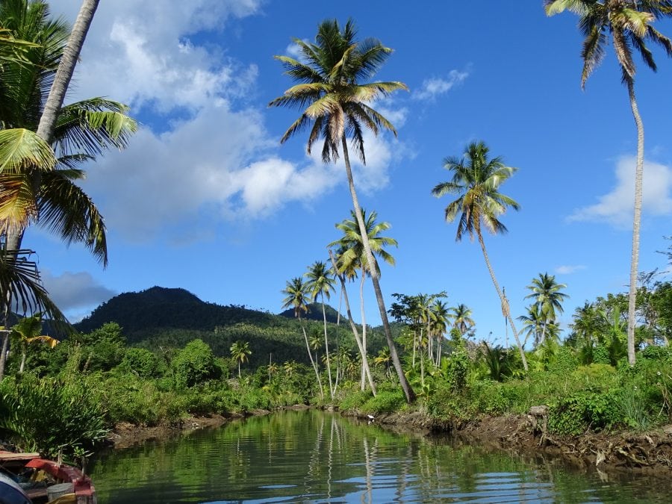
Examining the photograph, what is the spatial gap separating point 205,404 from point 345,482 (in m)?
30.5

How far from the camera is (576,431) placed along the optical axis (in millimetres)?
12740

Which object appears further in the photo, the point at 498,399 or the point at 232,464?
the point at 498,399

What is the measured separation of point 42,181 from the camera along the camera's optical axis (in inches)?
418

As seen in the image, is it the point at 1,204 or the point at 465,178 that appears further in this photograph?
the point at 465,178

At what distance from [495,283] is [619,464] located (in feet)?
60.8

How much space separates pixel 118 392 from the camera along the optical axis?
25099 millimetres

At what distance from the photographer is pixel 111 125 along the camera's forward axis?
10.5 m

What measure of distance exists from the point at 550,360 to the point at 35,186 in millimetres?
25211

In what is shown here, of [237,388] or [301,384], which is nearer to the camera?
[237,388]

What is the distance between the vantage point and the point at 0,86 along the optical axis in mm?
7124

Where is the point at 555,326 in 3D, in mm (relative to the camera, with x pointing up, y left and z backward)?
(-9185, -27086, -59404)

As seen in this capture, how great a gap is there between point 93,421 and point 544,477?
41.1ft

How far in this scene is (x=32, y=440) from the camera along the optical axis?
1227 centimetres

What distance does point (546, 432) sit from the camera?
45.2 feet

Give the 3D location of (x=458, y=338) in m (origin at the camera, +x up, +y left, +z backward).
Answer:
(-6.14, -8.73, -34.35)

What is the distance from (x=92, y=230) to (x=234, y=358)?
6548 centimetres

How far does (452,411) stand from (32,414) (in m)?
15.1

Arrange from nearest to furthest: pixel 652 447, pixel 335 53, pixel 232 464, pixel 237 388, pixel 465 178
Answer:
1. pixel 652 447
2. pixel 232 464
3. pixel 335 53
4. pixel 465 178
5. pixel 237 388

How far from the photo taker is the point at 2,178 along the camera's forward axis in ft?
28.0

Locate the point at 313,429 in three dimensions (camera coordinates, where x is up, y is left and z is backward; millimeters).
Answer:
(-9562, 1216, -26162)

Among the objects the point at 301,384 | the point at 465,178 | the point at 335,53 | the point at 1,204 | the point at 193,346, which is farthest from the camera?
the point at 301,384

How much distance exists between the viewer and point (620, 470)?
32.9 ft
